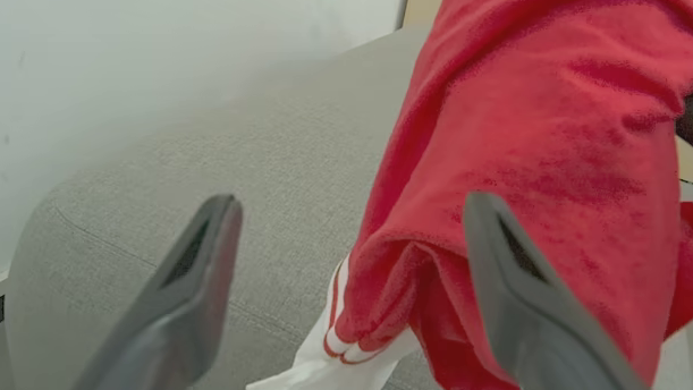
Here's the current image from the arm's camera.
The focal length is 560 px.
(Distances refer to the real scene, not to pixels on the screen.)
the point at (358, 22) / the point at (594, 168) distance:
1.426m
pixel of the clothing:
(565, 107)
seat pixel:
(157, 176)
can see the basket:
no
the point at (488, 136) depth estimate:
0.162m
